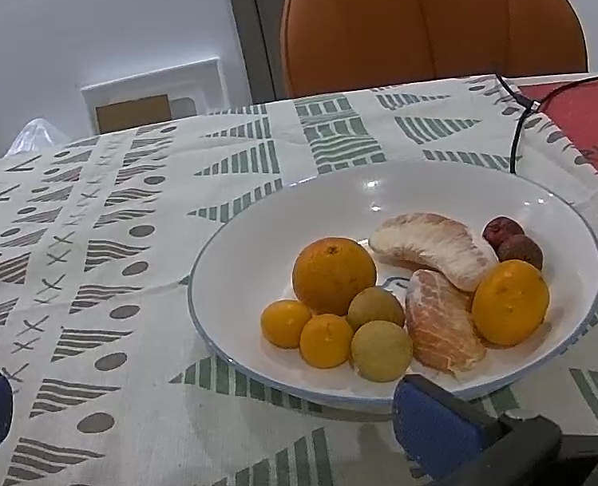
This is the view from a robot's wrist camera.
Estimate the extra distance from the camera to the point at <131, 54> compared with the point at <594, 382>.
151.4 cm
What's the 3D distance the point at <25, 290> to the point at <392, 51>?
65.6 cm
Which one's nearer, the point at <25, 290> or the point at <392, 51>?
The point at <25, 290>
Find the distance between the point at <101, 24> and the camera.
170.4 cm
